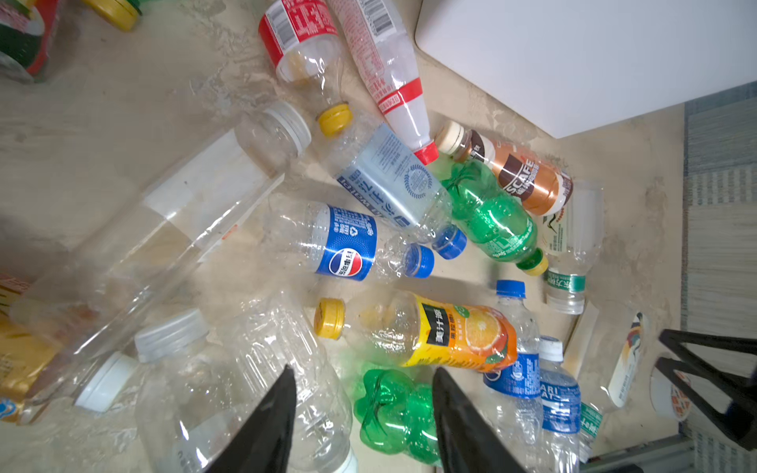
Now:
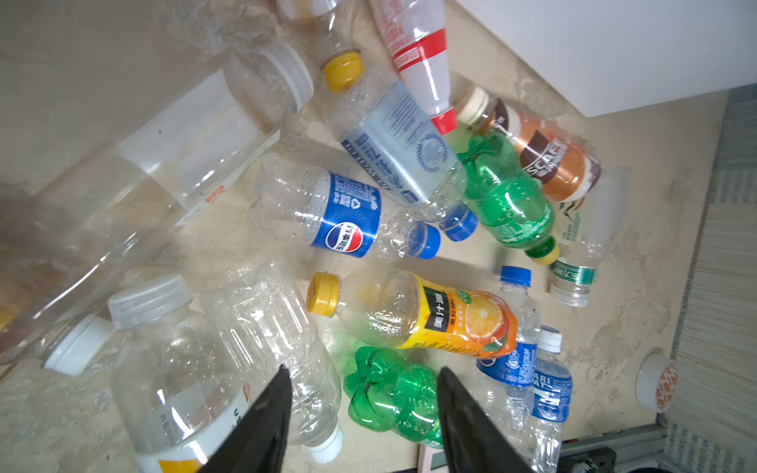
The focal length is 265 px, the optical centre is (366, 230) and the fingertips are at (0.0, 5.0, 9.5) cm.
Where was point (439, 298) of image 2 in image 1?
[438, 313]
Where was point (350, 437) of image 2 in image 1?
[364, 464]
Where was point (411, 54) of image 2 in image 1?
[393, 99]
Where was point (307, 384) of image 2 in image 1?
[318, 406]
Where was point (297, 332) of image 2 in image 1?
[307, 354]
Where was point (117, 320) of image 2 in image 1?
[142, 354]
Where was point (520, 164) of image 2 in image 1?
[499, 185]
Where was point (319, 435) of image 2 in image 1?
[332, 461]
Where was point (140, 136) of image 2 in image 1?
[163, 189]
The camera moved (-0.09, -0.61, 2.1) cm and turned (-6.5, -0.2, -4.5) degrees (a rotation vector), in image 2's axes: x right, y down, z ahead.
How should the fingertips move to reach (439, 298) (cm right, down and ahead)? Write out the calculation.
Match in image 1: (438, 313)
Lens distortion: small
With the camera's turn undone = (438, 313) rotated by (6.5, 0.2, 4.5) degrees = (431, 286)
Shift in y = 286 - 298 = -12 px
Pixels from centre = 286 - 230 = 56 px
Depth = (focal length * move down - pixels from centre * move ahead) / shift = (265 * (-0.61) - 56 * 2.1) / (-12) = (-161.65 - 117.6) / (-12) = -279.25 / (-12) = 23.3 cm
Right of the camera: about 6.4 cm
Down from the camera: about 5.6 cm
Offset = (right, down, depth) - fingertips = (6.4, 5.6, 23.3) - (0.0, 5.0, 9.5) = (6.4, 0.6, 13.8) cm
Between the fingers? no
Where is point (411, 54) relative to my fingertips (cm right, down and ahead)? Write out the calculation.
Match in image 1: (393, 99)
Lens distortion: small
With the camera's turn undone = (393, 99) rotated by (6.5, 0.2, 4.5) degrees = (408, 62)
Shift in y = 62 - 54 = 8 px, too small to triangulate
Estimated depth: about 21.7 cm
Right of the camera: about 3.7 cm
Down from the camera: about -13.5 cm
Offset = (right, down, depth) - fingertips = (3.7, -13.5, 21.7) - (0.0, 5.0, 9.5) = (3.7, -18.5, 12.2) cm
Between the fingers? no
